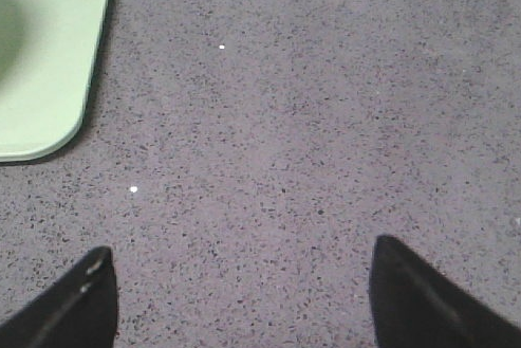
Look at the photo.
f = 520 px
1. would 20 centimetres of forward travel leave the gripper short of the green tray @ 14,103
yes
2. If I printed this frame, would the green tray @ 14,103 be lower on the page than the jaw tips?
no
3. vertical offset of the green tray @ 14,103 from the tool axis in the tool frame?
down 3.7 centimetres
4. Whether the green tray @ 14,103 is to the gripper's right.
no
